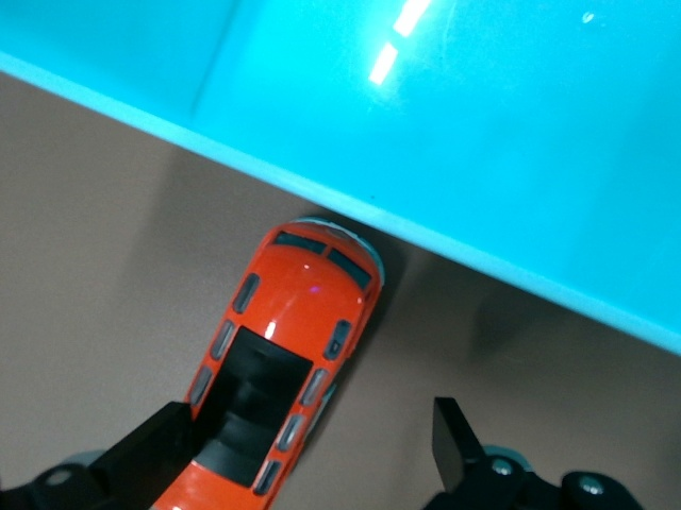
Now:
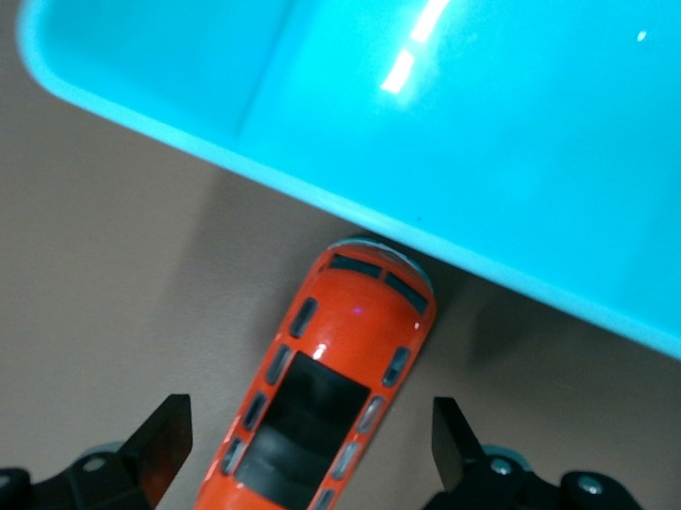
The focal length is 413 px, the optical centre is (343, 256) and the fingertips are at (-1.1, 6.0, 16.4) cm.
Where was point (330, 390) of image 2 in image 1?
[274, 364]
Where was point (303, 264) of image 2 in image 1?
[257, 244]
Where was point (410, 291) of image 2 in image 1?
[353, 267]
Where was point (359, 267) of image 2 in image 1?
[303, 243]
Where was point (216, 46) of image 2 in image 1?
[164, 23]
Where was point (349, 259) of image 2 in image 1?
[294, 236]
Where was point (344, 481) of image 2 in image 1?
[291, 454]
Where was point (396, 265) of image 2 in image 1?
[342, 241]
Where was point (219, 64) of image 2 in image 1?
[168, 41]
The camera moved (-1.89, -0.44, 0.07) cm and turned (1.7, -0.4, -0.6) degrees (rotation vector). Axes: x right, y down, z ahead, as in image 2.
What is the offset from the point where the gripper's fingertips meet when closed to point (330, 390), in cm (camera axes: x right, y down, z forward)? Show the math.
Same point in image 1: (274, 364)
Lens distortion: small
Corrected for the turn = (274, 364) rotated by (-1.7, 0.4, 0.6) degrees = (275, 376)
Disparity in x = 275 - 330 = -55 px
Pixels from centre = 275 - 343 = -68 px
Depth = (focal length * move right - pixels from centre * move ahead) / disparity = (413 * (-1.89) - (-68) * 0.07) / (-55) = (-780.57 - (-4.76)) / (-55) = -775.81 / (-55) = 14.1 cm
Right of the camera = (x - centre x) * depth / focal length = (330 - 343) * 14.1 / 413 = -0.4 cm
Down from the camera = (y - centre y) * depth / focal length = (390 - 256) * 14.1 / 413 = 4.6 cm
Offset = (right, down, depth) - fingertips = (-0.4, 4.6, 14.1) - (-1.1, 6.0, 16.4) = (0.7, -1.4, -2.3) cm
Between the fingers? maybe
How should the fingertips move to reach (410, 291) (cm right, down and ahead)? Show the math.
Same point in image 1: (353, 267)
Lens distortion: small
Corrected for the turn = (353, 267) rotated by (-1.7, 0.4, 0.6) degrees = (356, 279)
Disparity in x = 356 - 410 = -54 px
Pixels from centre = 356 - 343 = 13 px
Depth = (focal length * move right - pixels from centre * move ahead) / disparity = (413 * (-1.89) - 13 * 0.07) / (-54) = (-780.57 - 0.91) / (-54) = -781.48 / (-54) = 14.5 cm
Right of the camera = (x - centre x) * depth / focal length = (410 - 343) * 14.5 / 413 = 2.4 cm
Down from the camera = (y - centre y) * depth / focal length = (291 - 256) * 14.5 / 413 = 1.2 cm
Offset = (right, down, depth) - fingertips = (2.4, 1.2, 14.5) - (-1.1, 6.0, 16.4) = (3.5, -4.8, -1.9) cm
Between the fingers? no
